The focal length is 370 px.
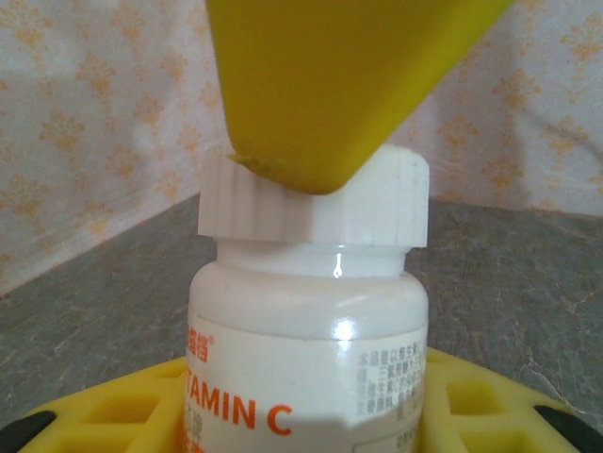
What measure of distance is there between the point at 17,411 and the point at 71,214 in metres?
0.282

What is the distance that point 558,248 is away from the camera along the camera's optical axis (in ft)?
1.437

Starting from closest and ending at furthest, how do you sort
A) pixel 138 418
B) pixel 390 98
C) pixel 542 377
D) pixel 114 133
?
pixel 390 98 < pixel 138 418 < pixel 542 377 < pixel 114 133

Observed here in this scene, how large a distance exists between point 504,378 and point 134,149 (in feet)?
1.971

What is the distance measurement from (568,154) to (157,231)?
2.012 feet

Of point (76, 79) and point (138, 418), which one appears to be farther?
point (76, 79)

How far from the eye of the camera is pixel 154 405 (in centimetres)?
6.8

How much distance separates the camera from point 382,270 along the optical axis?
0.061 meters

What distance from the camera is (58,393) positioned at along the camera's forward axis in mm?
301

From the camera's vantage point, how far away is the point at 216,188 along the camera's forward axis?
0.061 m

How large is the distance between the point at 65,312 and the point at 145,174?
269 mm

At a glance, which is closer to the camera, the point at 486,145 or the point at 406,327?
the point at 406,327

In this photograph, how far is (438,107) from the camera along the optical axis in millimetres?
585

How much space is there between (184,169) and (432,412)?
66.2 centimetres

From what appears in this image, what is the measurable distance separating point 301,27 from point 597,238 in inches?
22.02

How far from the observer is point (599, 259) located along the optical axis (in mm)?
414

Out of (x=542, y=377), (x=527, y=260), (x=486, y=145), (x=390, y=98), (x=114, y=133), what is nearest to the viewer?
(x=390, y=98)

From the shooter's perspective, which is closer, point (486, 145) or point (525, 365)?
point (525, 365)

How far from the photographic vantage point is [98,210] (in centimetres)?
53.5

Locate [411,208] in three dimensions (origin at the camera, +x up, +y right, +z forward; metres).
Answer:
(0.003, 0.019, 0.061)

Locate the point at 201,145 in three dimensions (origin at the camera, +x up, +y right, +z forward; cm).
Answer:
(15.3, -18.0, 69.6)

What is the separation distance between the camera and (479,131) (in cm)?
57.2

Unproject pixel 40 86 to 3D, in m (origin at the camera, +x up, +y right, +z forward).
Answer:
(0.172, -0.312, 0.447)
